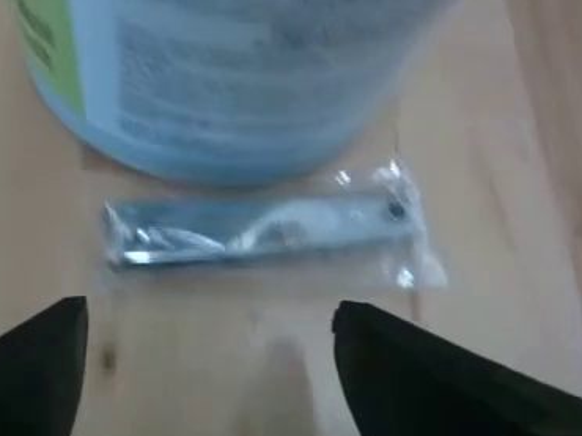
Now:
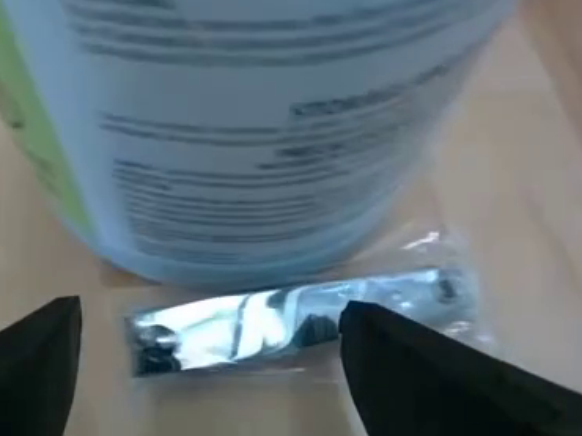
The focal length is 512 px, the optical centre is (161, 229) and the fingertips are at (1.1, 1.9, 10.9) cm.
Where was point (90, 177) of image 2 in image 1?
[92, 41]
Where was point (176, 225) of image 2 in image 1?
[167, 106]
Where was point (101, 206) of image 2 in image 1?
[96, 78]
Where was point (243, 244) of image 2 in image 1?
[225, 135]
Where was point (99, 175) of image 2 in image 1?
[103, 39]
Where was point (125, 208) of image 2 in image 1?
[121, 80]
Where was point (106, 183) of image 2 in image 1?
[107, 49]
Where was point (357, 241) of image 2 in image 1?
[327, 153]
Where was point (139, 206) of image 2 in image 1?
[135, 80]
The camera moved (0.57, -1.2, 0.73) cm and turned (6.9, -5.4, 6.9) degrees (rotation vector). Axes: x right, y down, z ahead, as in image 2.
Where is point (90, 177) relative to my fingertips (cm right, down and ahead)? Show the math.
In image 1: (92, 41)
Lens distortion: small
With the camera's turn undone = (92, 41) rotated by (-6.9, 5.4, -6.9) degrees = (125, 116)
Shift in y = 116 - 177 = -61 px
Pixels from centre = 116 - 229 = -113 px
Depth = (focal length × move down - pixels from centre × move ahead) / shift = (512 × (-1.2) - (-113) × 0.73) / (-61) = (-614.4 - (-82.49)) / (-61) = -531.91 / (-61) = 8.7 cm
Right of the camera = (x - centre x) × depth / focal length = (90 - 161) × 8.7 / 512 = -1.2 cm
Down from the camera = (y - centre y) × depth / focal length = (177 - 229) × 8.7 / 512 = -0.9 cm
From the fingertips = (right, down, depth) - fingertips = (-1.2, -0.9, 8.7) - (1.1, 1.9, 10.9) = (-2.3, -2.8, -2.2) cm
Is that point where the fingertips would close? no
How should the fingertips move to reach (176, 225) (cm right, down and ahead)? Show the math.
In image 1: (167, 106)
Lens distortion: small
With the camera's turn undone = (167, 106) rotated by (-6.9, 5.4, -6.9) degrees = (204, 166)
Shift in y = 166 - 225 = -59 px
Pixels from centre = 166 - 229 = -63 px
Depth = (focal length × move down - pixels from centre × move ahead) / shift = (512 × (-1.2) - (-63) × 0.73) / (-59) = (-614.4 - (-45.99)) / (-59) = -568.41 / (-59) = 9.6 cm
Right of the camera = (x - centre x) × depth / focal length = (176 - 161) × 9.6 / 512 = 0.3 cm
Down from the camera = (y - centre y) × depth / focal length = (225 - 229) × 9.6 / 512 = -0.1 cm
From the fingertips = (right, down, depth) - fingertips = (0.3, -0.1, 9.6) - (1.1, 1.9, 10.9) = (-0.8, -2.0, -1.3) cm
Is that point where the fingertips would close? no
